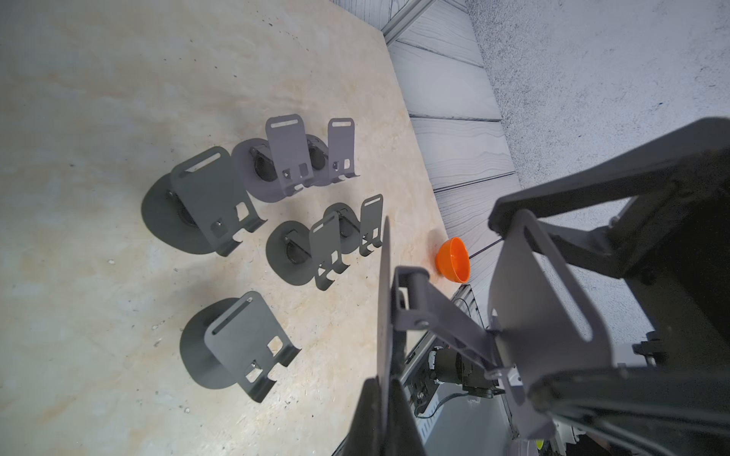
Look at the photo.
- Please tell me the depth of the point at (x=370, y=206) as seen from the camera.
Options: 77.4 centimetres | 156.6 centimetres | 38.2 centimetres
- 38.2 centimetres
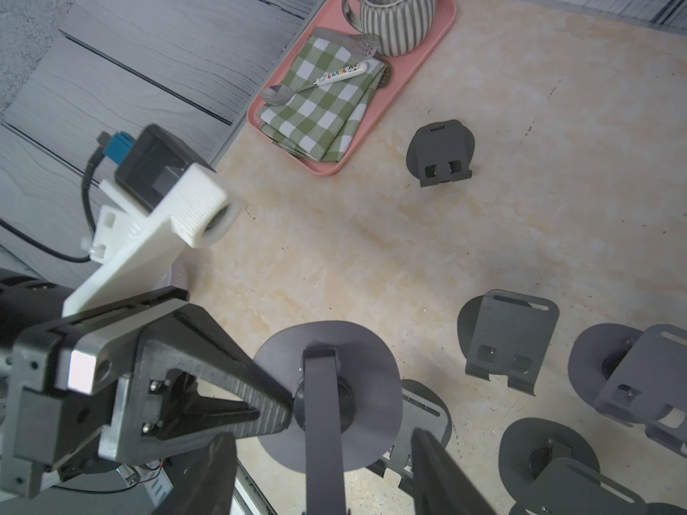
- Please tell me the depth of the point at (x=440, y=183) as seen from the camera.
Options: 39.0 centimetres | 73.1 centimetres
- 39.0 centimetres
